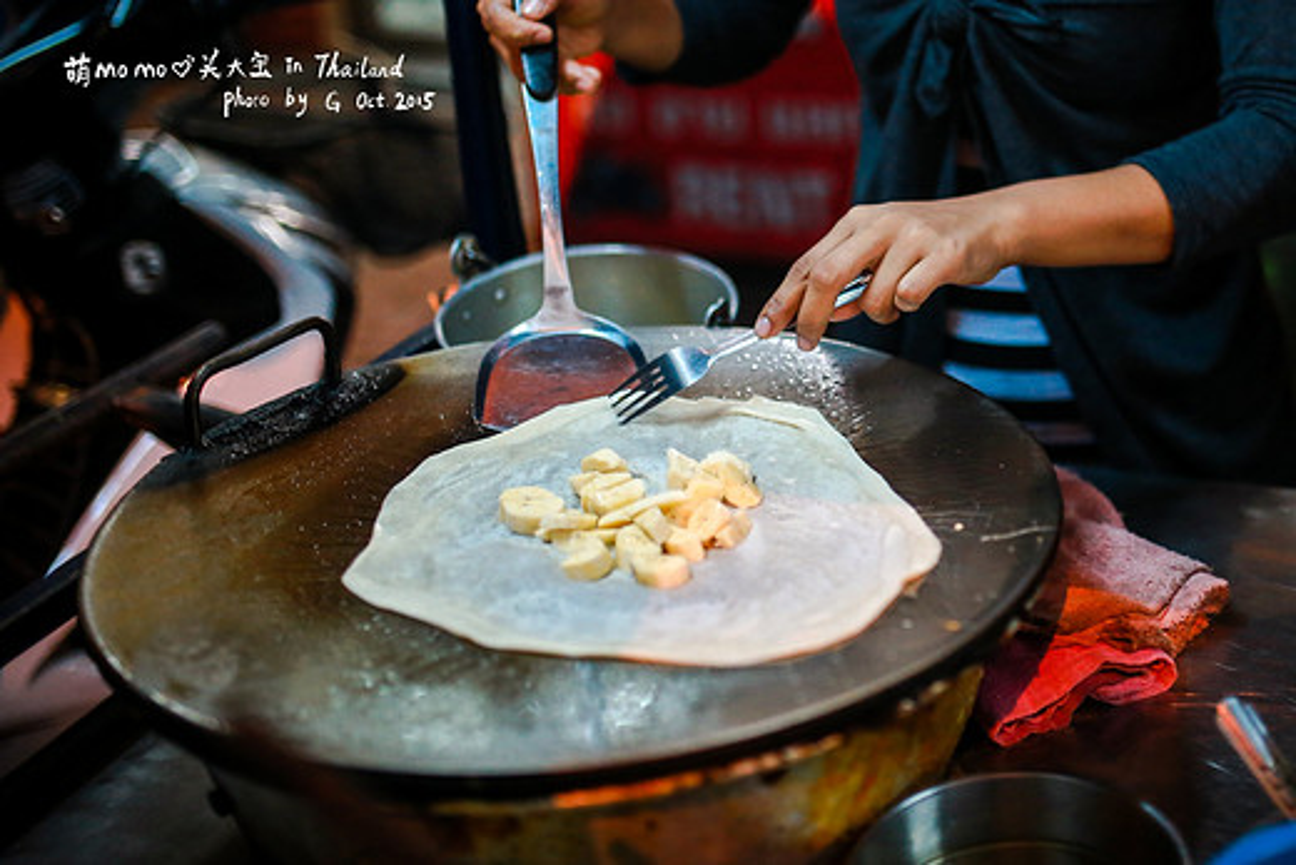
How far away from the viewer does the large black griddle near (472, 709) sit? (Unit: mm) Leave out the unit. 803
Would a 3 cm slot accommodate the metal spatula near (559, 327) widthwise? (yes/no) no
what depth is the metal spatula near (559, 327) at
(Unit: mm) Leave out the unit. 1090
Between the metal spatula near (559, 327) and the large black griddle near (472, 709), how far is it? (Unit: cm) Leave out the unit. 35.5
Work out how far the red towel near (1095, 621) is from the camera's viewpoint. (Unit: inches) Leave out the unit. 37.3
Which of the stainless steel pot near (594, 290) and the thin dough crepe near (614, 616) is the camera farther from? stainless steel pot
